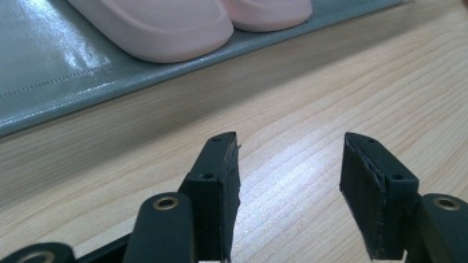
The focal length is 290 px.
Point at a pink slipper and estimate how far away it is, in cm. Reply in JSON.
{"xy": [164, 30], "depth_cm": 19.0}
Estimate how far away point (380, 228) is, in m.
0.08
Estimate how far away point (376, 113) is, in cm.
24.0
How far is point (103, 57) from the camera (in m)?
0.21
